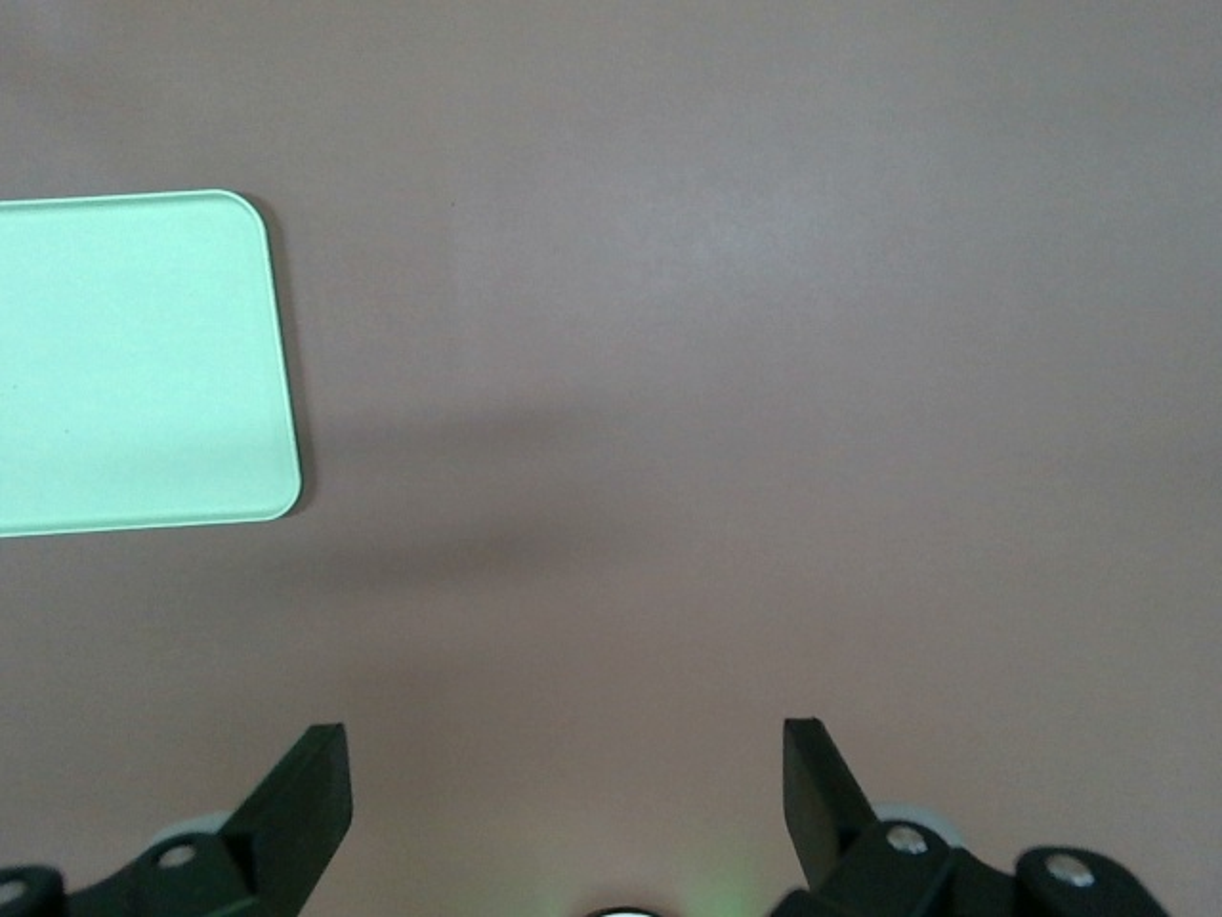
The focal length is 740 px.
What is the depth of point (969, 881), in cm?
10.0
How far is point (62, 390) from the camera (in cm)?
60.0
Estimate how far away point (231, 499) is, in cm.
62.2
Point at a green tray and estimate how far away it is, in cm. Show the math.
Pixel: (146, 415)
Endpoints: (132, 195), (151, 527)
Size in the image = √((151 − 132)² + (527 − 195)²) = 333 px
True size ≈ 27.0 cm
Distance from the camera = focal length × true size / size in the image = 740 × 27.0 / 333 = 60.0 cm
